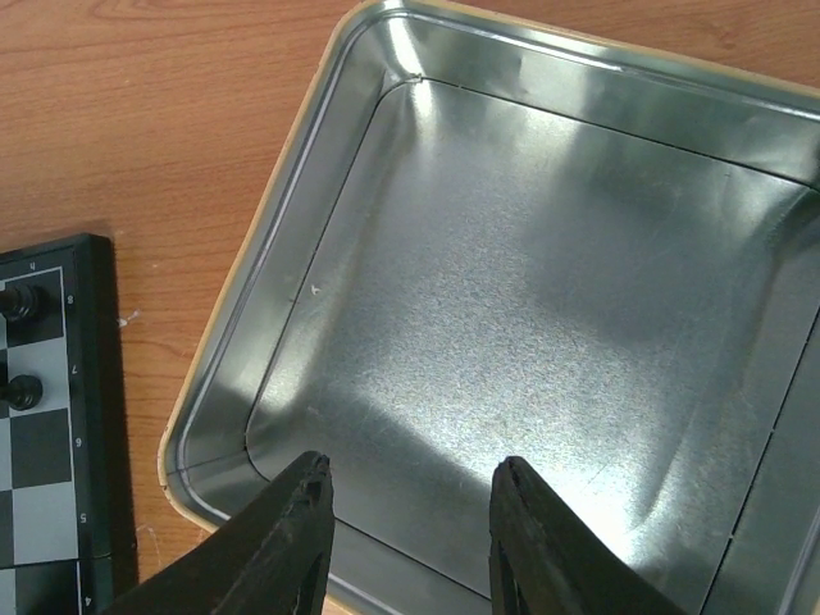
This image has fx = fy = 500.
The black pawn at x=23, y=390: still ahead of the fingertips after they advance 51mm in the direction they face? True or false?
true
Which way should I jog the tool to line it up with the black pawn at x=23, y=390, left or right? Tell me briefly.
Should be left.
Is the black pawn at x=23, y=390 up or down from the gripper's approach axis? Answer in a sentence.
Move down.
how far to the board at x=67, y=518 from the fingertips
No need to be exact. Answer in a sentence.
The board is 197mm away.
